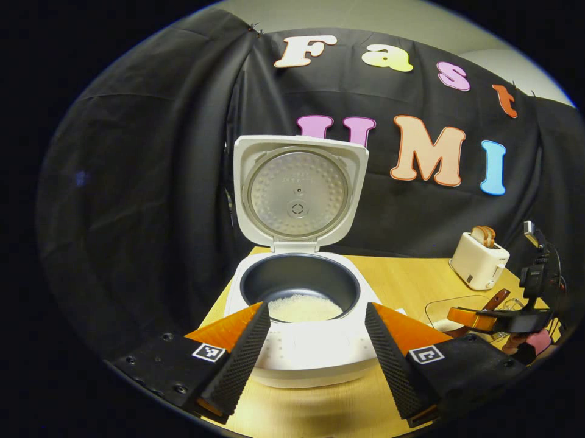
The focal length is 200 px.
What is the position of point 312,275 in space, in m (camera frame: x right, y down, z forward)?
(0.040, 0.139, 0.400)

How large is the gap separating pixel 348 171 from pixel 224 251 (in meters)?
0.682

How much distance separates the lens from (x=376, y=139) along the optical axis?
2.043 ft

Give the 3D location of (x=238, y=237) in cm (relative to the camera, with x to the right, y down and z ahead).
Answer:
(-23.8, 9.1, 82.9)

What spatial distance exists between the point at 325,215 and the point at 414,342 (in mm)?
317

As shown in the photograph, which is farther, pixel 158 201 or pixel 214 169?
pixel 214 169

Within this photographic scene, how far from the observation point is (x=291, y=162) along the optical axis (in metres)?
0.312

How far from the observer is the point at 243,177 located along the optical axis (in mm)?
323

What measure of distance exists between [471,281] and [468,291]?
0.132 feet

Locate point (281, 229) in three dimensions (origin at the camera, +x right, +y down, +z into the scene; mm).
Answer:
(-21, 24, 384)

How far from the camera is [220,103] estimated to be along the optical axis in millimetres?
601

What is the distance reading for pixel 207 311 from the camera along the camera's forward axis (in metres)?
0.746

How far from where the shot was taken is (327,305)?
14.87 inches

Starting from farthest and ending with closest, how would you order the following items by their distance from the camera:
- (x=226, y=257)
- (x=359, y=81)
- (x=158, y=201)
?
(x=226, y=257)
(x=359, y=81)
(x=158, y=201)

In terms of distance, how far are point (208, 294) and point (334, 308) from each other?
2.050 feet

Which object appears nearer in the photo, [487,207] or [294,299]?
[294,299]

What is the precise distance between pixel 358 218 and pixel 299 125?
0.495 m

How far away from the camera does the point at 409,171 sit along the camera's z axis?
24.39 inches

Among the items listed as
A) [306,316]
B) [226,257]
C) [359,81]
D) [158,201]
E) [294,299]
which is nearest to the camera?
[306,316]

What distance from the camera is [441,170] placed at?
0.575 meters

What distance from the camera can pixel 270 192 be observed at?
0.343 meters

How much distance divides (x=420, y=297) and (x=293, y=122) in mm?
840
